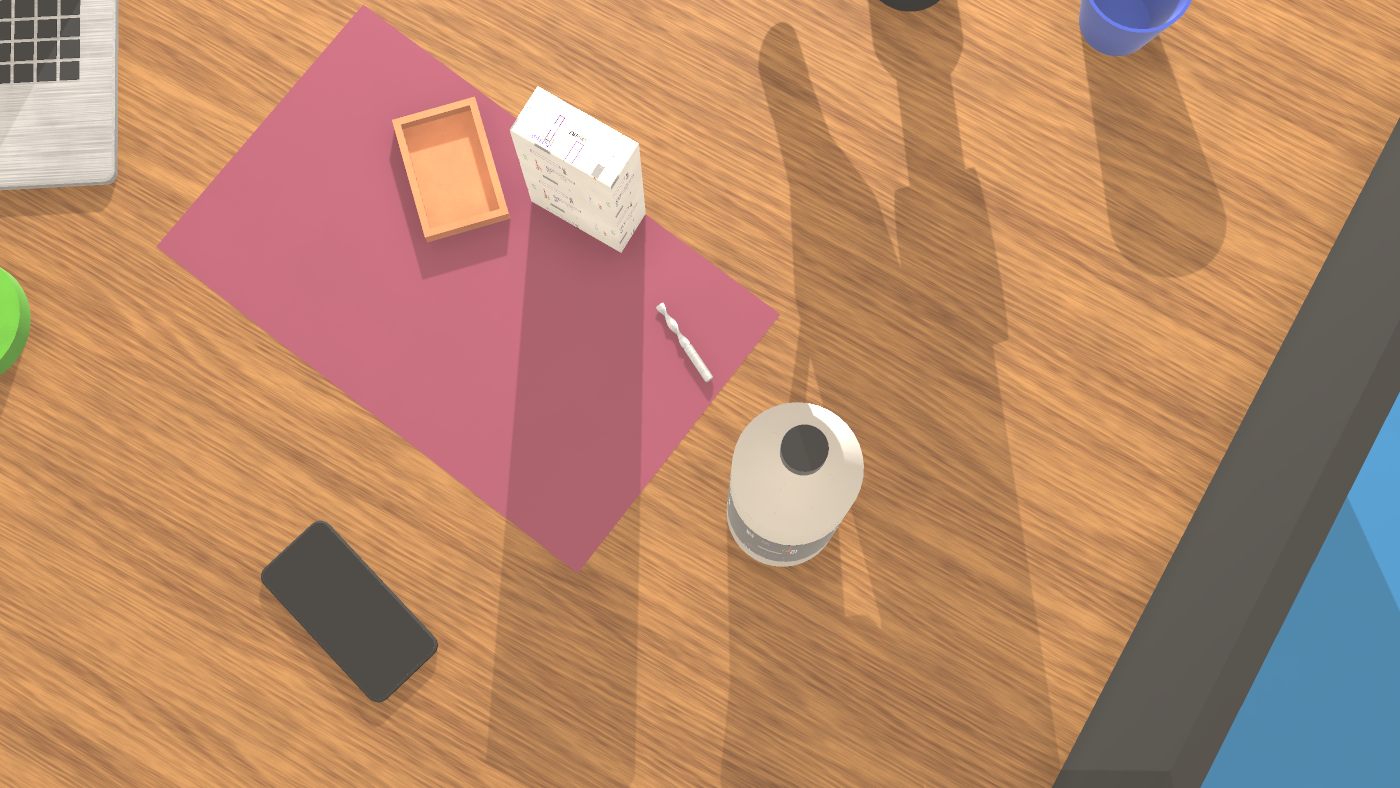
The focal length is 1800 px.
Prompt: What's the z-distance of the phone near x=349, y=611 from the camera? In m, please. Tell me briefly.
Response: 1.40 m from the camera.

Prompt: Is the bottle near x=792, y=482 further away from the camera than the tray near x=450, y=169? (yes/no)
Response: no

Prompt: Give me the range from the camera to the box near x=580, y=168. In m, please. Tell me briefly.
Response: Estimated at 1.30 m.

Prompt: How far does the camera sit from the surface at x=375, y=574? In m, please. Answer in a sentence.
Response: It's roughly 1.41 m from the lens.

